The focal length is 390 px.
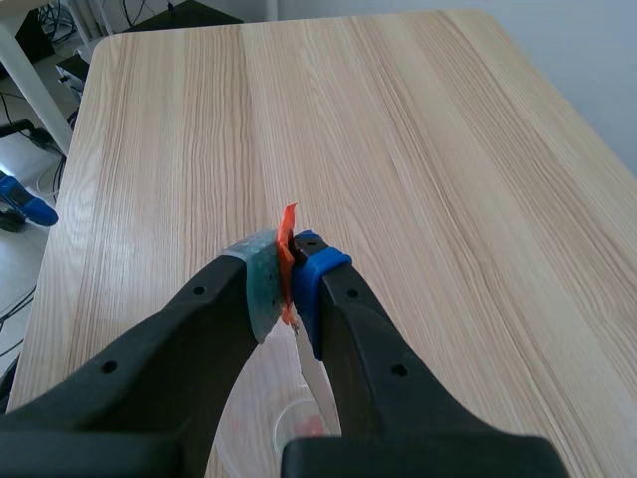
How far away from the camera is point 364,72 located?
0.52m

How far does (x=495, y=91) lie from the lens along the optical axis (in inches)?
20.09

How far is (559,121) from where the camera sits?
0.48m

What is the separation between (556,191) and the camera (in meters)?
0.41

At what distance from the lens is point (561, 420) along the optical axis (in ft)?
0.93

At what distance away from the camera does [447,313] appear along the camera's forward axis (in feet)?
1.08

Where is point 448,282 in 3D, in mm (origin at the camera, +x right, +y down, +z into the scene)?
(110, 40, 347)

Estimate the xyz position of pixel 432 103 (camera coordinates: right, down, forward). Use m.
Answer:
(0.136, -0.169, 0.490)

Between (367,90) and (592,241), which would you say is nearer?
(592,241)

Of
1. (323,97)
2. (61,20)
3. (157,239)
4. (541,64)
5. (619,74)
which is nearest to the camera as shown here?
(157,239)

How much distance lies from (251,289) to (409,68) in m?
0.51

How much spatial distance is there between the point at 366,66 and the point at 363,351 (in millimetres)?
526

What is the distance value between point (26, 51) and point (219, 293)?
2177 millimetres

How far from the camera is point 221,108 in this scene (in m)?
0.47

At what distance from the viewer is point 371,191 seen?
1.324ft

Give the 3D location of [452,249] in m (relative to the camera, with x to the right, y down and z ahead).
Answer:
(0.120, 0.012, 0.367)

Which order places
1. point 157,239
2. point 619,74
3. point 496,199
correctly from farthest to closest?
point 619,74 → point 496,199 → point 157,239

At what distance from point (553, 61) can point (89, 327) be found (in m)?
0.88

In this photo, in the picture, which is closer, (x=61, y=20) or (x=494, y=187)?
(x=494, y=187)

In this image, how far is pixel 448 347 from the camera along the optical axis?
0.31 m

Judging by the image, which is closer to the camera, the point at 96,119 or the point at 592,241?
the point at 592,241

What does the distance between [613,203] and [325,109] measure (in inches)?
13.15

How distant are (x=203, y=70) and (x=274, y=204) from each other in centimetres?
24.9
